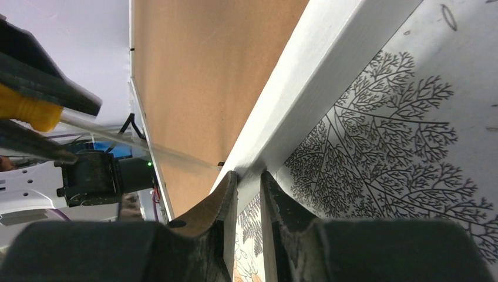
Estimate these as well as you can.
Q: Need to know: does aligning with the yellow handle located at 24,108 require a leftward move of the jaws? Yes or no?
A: yes
